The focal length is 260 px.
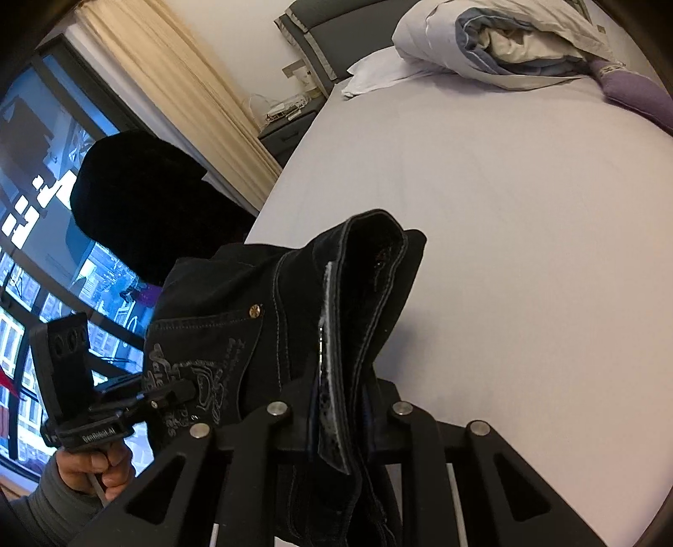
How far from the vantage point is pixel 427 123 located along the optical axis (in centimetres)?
45.7

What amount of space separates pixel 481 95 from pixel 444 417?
2.336 feet

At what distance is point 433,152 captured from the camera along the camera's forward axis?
15.29 inches

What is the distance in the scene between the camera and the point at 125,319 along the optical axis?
192.3 centimetres

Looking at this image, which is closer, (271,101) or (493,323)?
(493,323)

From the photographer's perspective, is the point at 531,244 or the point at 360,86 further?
the point at 360,86

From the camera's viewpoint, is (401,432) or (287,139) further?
(287,139)

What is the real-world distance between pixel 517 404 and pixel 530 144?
0.402 meters

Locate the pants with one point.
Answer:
(294, 303)

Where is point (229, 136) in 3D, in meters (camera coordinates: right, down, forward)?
(-0.701, -1.039, 1.401)

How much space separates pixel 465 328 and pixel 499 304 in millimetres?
43

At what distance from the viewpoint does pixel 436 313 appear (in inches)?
9.69

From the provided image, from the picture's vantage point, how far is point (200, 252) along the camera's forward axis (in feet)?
3.280

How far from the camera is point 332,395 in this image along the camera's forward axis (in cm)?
9.2

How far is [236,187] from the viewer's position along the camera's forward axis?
1510 mm

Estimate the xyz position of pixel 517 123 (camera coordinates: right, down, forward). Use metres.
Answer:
(0.355, -0.328, 0.326)

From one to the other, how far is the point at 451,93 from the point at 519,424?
0.766 meters

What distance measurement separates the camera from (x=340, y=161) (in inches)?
20.80
